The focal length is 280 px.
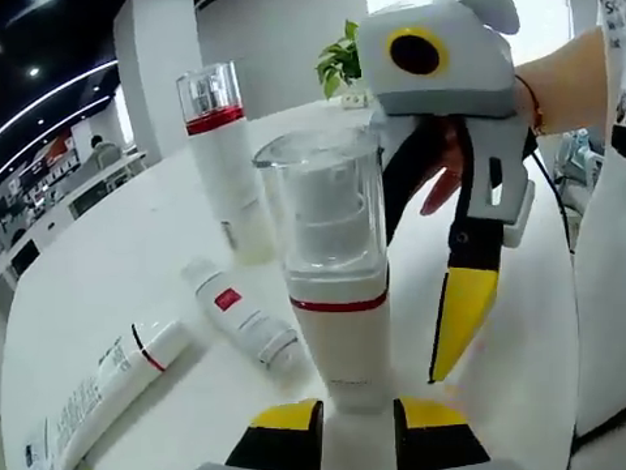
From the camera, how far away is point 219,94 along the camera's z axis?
0.574 feet

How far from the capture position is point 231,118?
184 millimetres

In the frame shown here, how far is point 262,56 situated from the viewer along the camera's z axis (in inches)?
99.11

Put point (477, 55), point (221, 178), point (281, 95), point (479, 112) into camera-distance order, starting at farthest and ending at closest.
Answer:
1. point (281, 95)
2. point (221, 178)
3. point (479, 112)
4. point (477, 55)

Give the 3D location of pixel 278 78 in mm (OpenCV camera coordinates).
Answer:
(-414, -1655, 2578)

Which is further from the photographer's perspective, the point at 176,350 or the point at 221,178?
the point at 221,178

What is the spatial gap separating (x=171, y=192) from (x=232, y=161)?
0.389 metres

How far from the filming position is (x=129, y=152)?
142.41 inches

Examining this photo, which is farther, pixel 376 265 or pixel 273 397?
pixel 273 397

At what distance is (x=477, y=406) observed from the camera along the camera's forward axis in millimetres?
99

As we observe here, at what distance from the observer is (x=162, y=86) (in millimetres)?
2034

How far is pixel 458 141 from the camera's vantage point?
5.38 inches

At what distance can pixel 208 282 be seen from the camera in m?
0.181

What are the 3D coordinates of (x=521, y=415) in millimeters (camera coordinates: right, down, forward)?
(102, 88, 85)

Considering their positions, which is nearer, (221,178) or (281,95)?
(221,178)

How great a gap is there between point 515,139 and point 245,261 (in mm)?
219

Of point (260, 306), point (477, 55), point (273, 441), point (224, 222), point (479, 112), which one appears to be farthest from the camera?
point (224, 222)

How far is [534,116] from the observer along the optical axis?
135mm

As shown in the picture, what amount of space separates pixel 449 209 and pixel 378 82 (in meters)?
0.173

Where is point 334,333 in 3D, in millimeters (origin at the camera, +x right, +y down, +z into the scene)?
(6, 30, 80)

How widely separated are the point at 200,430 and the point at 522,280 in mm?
240

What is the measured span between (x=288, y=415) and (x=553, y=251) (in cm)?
24.7

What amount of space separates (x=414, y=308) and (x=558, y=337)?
10.3 centimetres
